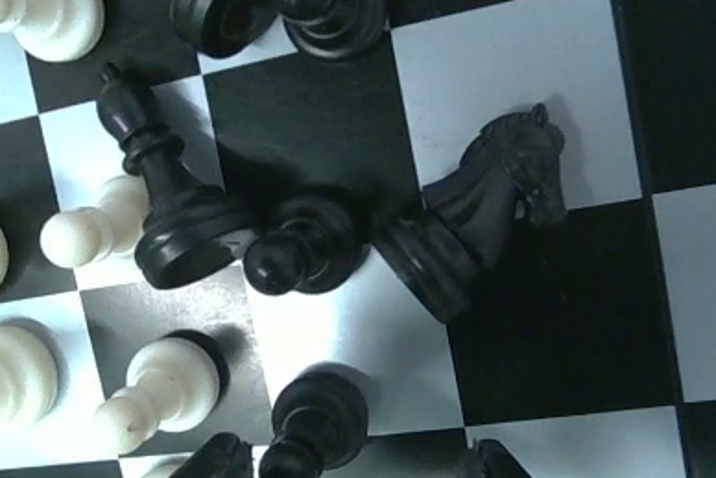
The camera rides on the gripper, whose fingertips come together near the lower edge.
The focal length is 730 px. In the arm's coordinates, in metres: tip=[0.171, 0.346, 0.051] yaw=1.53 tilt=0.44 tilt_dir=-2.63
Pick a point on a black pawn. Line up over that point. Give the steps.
Black pawn: at (310, 436)
Going straight down, the gripper lands at: (395, 406)
Error right in the image ≈ -0.010 m
Error up in the image ≈ -0.001 m
Image right, in the arm's axes = (cos(yaw), sin(yaw)) = (cos(1.53), sin(1.53)) = (0.041, 0.999)
Image up, in the arm's axes = (-sin(yaw), cos(yaw)) = (-0.999, 0.041)
Move = error right × image right + error up × image up = -0.010 × (0.041, 0.999) + (-0.001) × (-0.999, 0.041) = (0.001, -0.010) m
Goal = tip + move = (0.171, 0.346) + (0.001, -0.010) = (0.172, 0.336) m
Length of the move = √(0.001² + (-0.010)²) = 0.010 m
Lined up to begin with (within 0.02 m)? 0.010 < 0.02, so yes
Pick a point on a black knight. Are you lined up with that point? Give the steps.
Black knight: at (486, 215)
Going straight down, the gripper lands at: (395, 406)
Error right in the image ≈ 0.016 m
Error up in the image ≈ 0.033 m
Image right, in the arm's axes = (cos(yaw), sin(yaw)) = (cos(1.53), sin(1.53)) = (0.041, 0.999)
Image up, in the arm's axes = (-sin(yaw), cos(yaw)) = (-0.999, 0.041)
Move = error right × image right + error up × image up = 0.016 × (0.041, 0.999) + 0.033 × (-0.999, 0.041) = (-0.032, 0.017) m
Goal = tip + move = (0.171, 0.346) + (-0.032, 0.017) = (0.139, 0.363) m
Length of the move = √((-0.032)² + 0.017²) = 0.036 m
Lined up (within 0.02 m)? 0.036 ≥ 0.02, so no
